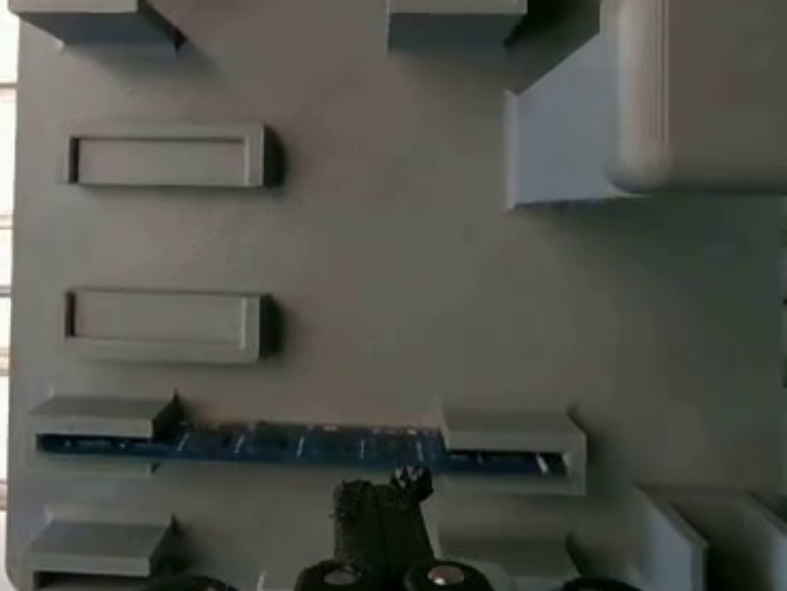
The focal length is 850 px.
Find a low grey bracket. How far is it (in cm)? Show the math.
Position in the image: (211, 328)
Opposite edges: (66, 323), (261, 330)
Span in pixels = sqrt((261 - 66)^2 + (330 - 323)^2) = 195 px
Actual span ≈ 5.4 cm
Distance = focal length * actual span / span in pixels = 850 * 5.4 / 195 = 23.5 cm
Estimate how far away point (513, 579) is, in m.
0.209
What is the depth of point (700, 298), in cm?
23.2
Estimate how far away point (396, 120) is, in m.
0.236
